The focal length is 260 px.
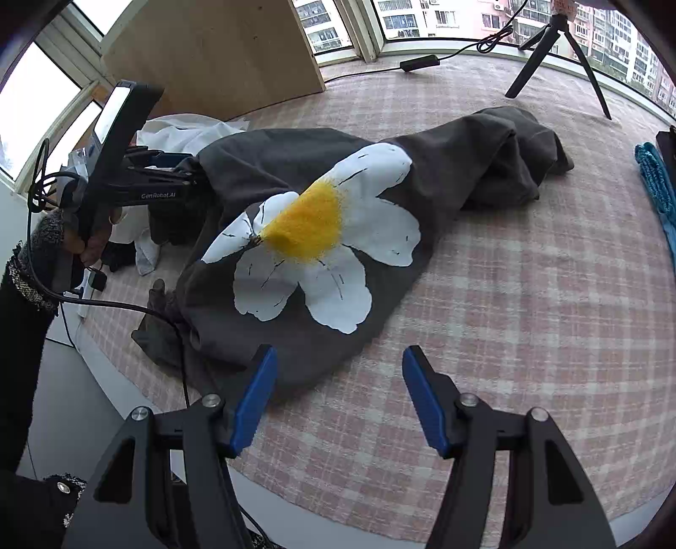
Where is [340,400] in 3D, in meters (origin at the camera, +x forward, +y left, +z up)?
(0.195, -0.002, -0.094)

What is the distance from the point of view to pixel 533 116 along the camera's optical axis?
0.689 feet

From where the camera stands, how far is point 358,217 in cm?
18.6

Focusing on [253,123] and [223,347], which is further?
[253,123]

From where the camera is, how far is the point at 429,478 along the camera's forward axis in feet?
0.491

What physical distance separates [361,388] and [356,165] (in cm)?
16.6

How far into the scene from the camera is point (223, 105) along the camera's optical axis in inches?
16.59

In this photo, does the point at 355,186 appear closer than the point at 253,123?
Yes

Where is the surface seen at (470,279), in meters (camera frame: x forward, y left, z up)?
(0.194, -0.108, 0.003)

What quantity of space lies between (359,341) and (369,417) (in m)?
0.062

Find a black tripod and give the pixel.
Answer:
(538,59)

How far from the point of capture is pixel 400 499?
0.490 feet

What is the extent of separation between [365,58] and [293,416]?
59.7cm

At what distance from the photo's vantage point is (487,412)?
0.062 m

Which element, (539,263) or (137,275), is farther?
(137,275)

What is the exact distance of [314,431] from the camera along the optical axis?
19.3 cm

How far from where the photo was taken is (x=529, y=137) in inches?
7.21

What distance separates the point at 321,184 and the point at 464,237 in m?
0.130
